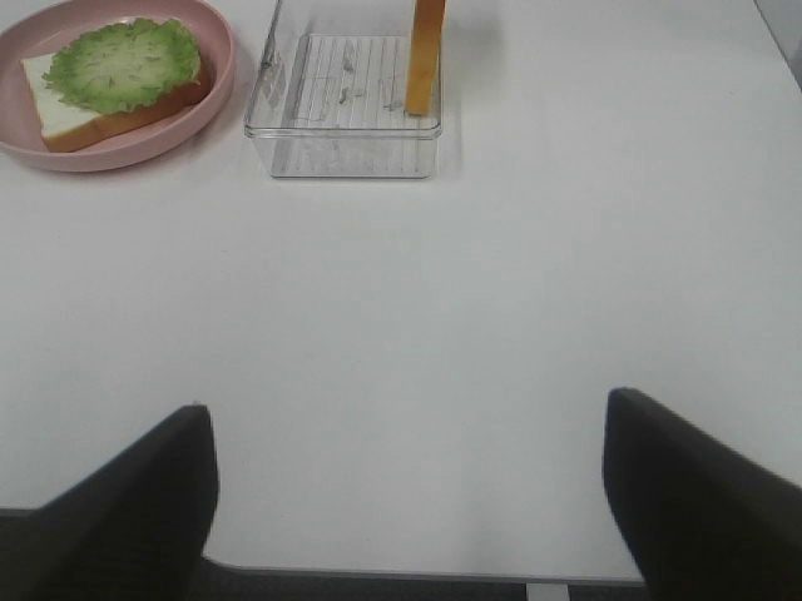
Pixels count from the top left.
**Knock the cheese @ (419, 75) into the sandwich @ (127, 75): which way does the sandwich go on camera, right or left?**
left

**In the camera's view, which way, left or right, should the sandwich be pushed to move it away from the gripper?**
left

